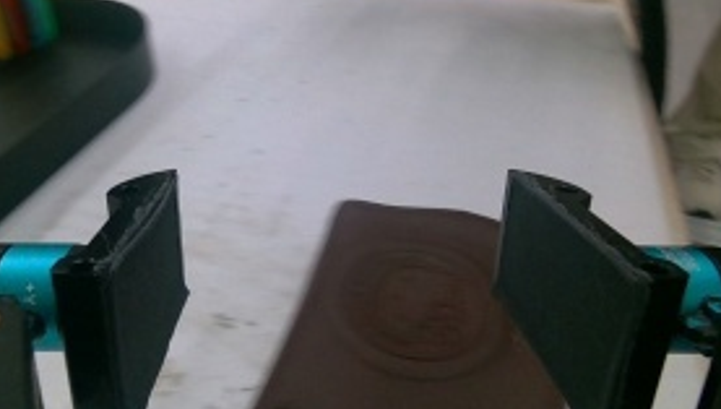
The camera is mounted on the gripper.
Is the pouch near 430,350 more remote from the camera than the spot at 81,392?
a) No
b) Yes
b
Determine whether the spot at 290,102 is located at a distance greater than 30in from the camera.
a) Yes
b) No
b
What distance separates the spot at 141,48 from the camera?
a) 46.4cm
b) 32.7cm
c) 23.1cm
b
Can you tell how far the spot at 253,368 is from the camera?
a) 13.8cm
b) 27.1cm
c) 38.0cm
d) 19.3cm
d
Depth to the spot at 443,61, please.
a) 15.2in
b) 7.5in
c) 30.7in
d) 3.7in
a
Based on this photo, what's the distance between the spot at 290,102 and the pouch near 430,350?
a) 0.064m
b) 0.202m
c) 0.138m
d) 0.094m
b
